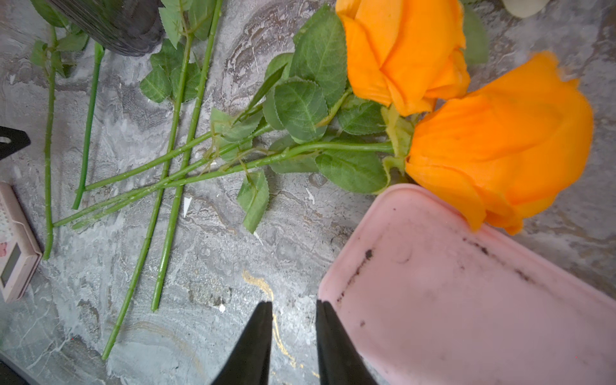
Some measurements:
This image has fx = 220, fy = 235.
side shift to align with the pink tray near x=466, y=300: right 8.1cm
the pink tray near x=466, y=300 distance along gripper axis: 0.8cm
